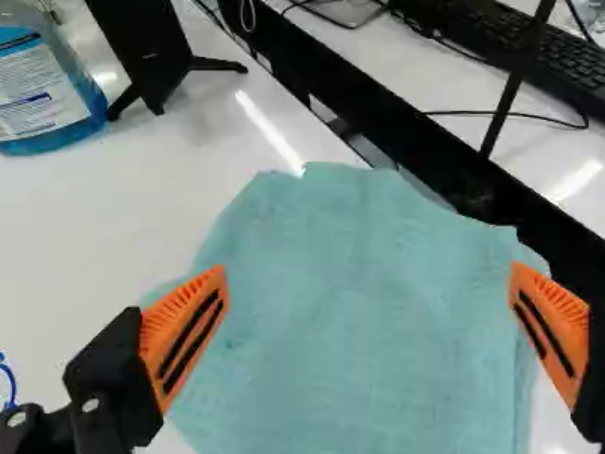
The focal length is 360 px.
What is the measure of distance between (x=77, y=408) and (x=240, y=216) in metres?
0.163

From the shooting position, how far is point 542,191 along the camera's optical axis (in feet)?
0.900

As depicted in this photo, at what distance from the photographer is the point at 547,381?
20.4cm

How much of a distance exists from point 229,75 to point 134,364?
378 millimetres

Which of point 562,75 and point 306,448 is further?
point 562,75

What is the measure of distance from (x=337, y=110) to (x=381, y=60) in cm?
8.5

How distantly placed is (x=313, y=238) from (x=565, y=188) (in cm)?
22.0

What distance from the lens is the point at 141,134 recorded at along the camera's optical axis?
0.388 metres

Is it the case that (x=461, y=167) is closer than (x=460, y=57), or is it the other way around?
(x=461, y=167)

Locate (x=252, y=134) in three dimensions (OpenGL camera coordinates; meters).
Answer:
(-0.049, 0.094, -0.368)

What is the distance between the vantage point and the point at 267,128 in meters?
0.371

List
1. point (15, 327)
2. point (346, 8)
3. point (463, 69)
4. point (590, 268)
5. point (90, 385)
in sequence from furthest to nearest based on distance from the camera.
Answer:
point (346, 8)
point (463, 69)
point (15, 327)
point (590, 268)
point (90, 385)

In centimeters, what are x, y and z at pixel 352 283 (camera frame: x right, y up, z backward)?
(3.4, -3.7, -23.9)

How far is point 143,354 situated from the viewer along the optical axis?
0.133 metres

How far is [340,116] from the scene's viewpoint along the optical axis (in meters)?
0.390

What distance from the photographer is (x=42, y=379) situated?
10.27 inches

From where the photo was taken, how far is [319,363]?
216 millimetres

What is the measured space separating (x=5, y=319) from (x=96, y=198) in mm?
108

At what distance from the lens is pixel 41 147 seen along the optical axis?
38.2cm

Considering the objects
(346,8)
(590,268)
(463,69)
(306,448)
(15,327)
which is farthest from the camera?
(346,8)

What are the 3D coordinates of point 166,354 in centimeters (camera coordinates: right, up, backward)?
(-4.6, -4.4, -14.2)

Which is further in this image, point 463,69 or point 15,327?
point 463,69

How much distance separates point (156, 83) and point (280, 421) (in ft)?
0.917
